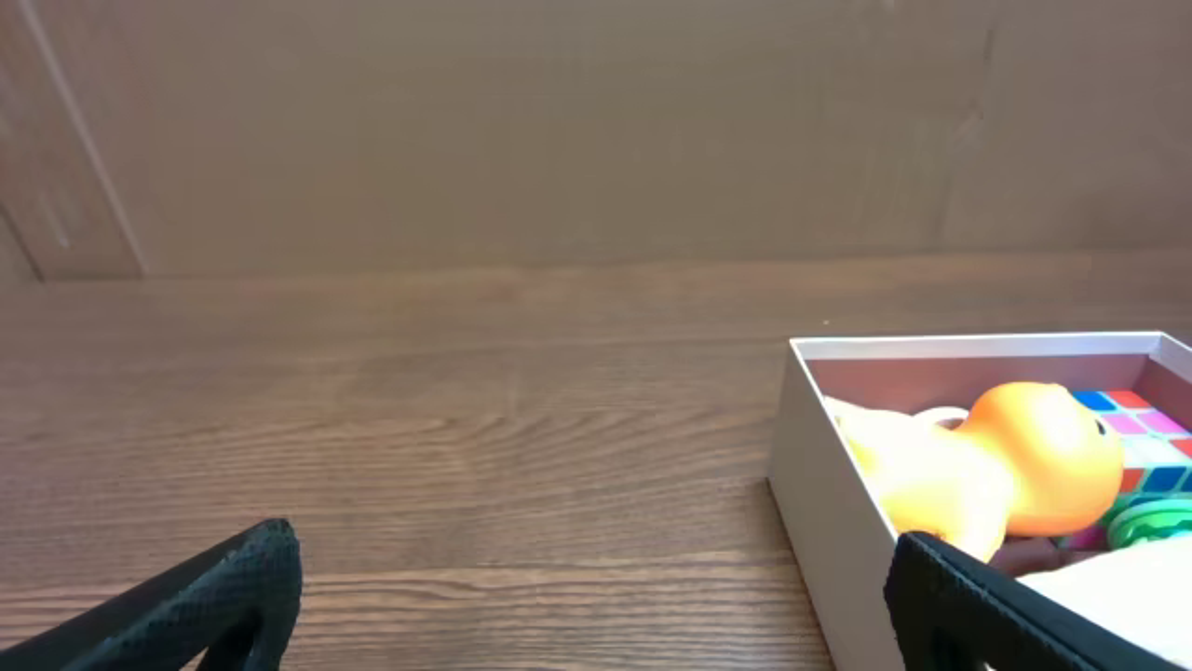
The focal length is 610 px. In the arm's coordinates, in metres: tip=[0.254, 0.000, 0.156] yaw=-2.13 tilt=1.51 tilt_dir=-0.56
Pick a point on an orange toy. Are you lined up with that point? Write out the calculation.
Orange toy: at (1015, 474)
Going straight down, the gripper lands: below the picture
Error right in the picture ≈ 0.178 m
Error up in the picture ≈ 0.126 m
Picture right, in the arm's axes = (cos(yaw), sin(yaw)) = (cos(-2.13), sin(-2.13)) = (-0.531, -0.848)
Picture up, in the arm's axes = (-sin(yaw), cos(yaw)) = (0.848, -0.531)
Move = error right × picture right + error up × picture up = 0.178 × (-0.531, -0.848) + 0.126 × (0.848, -0.531) = (0.012, -0.218) m
Target = tip + move = (0.254, 0.000) + (0.012, -0.218) = (0.266, -0.218) m
Distance to move = √(0.012² + (-0.218)²) = 0.218 m
Lined up (within 0.02 m)? 0.218 ≥ 0.02, so no
